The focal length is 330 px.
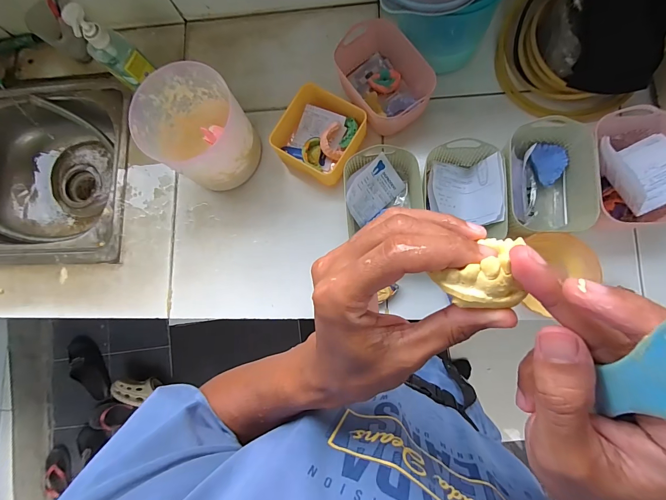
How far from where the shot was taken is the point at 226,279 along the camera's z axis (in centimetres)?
61.7

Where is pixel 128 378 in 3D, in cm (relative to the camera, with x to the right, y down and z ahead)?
(-87.3, 54.8, 141.5)

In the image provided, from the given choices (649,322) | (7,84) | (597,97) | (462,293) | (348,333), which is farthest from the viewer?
(7,84)

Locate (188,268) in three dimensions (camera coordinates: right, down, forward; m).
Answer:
(-0.275, 0.036, 0.628)

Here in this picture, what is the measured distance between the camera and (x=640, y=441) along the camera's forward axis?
0.128 m

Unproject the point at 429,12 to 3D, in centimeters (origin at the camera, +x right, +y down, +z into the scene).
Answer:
(13.6, -33.3, 46.6)

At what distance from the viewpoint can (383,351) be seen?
0.174 m

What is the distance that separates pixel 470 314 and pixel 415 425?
0.664ft

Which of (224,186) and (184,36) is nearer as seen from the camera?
(224,186)

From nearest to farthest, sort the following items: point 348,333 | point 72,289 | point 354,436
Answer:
point 348,333
point 354,436
point 72,289

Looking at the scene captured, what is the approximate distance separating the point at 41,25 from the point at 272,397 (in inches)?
32.52

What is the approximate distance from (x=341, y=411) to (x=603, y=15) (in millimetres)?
642

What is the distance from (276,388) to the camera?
250mm

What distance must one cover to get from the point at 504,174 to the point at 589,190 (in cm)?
12.6

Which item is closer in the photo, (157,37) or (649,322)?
(649,322)

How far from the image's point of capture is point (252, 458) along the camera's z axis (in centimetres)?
22.2

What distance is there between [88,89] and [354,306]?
86.9 centimetres

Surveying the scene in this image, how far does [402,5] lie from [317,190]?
30.4 centimetres

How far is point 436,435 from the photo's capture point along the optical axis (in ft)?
1.016

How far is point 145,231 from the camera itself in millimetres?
647

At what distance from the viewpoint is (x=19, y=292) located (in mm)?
660

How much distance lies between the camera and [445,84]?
2.212 feet

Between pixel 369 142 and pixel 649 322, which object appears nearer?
pixel 649 322
